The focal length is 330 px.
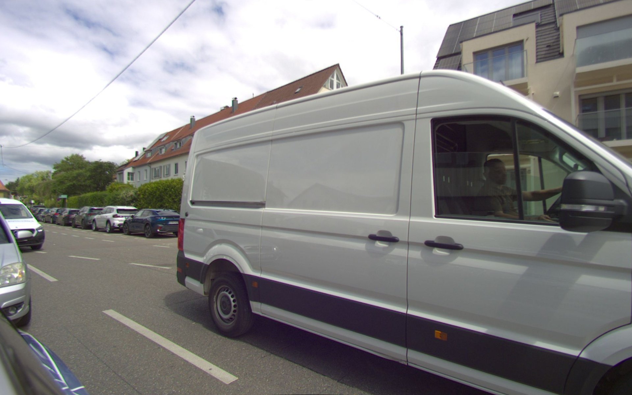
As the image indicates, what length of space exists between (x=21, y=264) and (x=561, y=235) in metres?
5.32

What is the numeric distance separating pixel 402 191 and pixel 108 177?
5381cm

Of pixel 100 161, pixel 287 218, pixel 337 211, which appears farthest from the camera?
pixel 100 161

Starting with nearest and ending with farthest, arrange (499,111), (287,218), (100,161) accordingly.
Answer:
(499,111), (287,218), (100,161)

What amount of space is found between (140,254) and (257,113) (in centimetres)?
897

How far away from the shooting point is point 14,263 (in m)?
3.79

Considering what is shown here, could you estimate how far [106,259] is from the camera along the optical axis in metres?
9.36

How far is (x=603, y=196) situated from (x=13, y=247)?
586 centimetres

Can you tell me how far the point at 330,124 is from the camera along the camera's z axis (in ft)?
9.77

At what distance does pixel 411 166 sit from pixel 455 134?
157 centimetres

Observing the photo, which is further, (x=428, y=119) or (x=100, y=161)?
(x=100, y=161)

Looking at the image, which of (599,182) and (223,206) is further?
(223,206)

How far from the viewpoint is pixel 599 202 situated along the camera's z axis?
1723 mm

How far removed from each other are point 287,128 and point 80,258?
9.33 meters

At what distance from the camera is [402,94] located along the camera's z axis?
2.59 metres

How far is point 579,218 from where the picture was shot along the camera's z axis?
1.78 metres

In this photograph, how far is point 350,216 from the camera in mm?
2672

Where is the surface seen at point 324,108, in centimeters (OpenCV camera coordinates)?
(12, -80, 306)

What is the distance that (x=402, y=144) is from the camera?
8.14 ft

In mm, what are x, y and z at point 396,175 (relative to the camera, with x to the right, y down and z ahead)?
(646, -154, 2489)

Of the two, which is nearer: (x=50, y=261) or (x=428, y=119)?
(x=428, y=119)

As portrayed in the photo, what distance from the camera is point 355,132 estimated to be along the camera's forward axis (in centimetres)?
279

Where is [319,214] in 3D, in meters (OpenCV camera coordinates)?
(0.07, 0.15, 2.89)
